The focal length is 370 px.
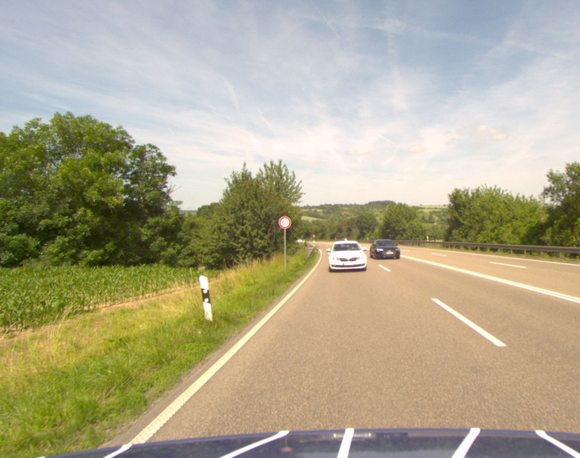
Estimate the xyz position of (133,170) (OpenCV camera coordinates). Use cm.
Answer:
(-1340, -508, 3623)

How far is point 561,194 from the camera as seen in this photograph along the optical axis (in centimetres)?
2335

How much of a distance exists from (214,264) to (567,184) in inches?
1111

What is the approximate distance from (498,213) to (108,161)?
32302mm

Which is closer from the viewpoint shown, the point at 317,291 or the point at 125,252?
the point at 317,291

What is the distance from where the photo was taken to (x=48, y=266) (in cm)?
2645

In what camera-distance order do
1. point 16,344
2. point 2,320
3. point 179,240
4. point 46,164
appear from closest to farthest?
point 16,344 → point 2,320 → point 46,164 → point 179,240

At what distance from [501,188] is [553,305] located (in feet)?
124

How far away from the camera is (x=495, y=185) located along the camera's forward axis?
136ft

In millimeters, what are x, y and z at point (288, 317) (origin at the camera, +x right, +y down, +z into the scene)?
(48, 1930, 8132)

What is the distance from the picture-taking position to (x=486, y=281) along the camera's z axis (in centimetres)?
1218

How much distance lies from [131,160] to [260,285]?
20.4 metres

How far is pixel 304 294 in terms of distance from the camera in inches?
448

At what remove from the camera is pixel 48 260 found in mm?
26666

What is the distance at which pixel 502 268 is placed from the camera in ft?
54.9

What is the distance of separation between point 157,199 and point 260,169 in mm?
9562

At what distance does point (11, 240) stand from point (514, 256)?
32501mm

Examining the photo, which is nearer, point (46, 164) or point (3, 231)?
point (3, 231)

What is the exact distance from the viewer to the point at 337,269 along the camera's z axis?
16784mm

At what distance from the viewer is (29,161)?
2717 centimetres

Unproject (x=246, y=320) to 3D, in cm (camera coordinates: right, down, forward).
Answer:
(-82, 193, 796)

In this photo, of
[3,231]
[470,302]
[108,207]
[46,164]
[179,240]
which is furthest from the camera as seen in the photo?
[179,240]

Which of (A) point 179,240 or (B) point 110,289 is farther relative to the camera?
(A) point 179,240
